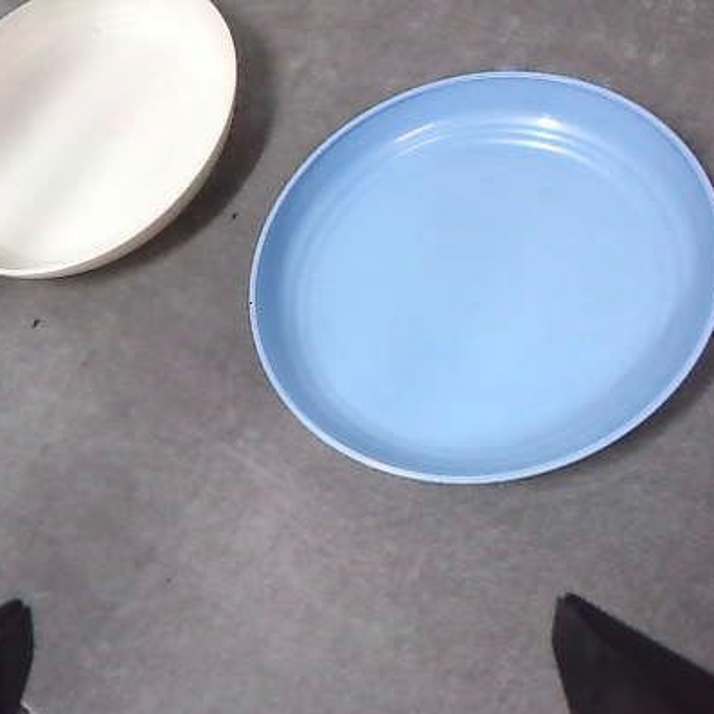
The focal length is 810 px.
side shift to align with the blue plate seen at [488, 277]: 88 mm to the right
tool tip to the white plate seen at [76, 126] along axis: 402 mm
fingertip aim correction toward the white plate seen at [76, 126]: 126 mm to the left, 65 mm up
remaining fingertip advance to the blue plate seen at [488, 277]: 264 mm
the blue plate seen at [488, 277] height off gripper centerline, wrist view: 3 mm up
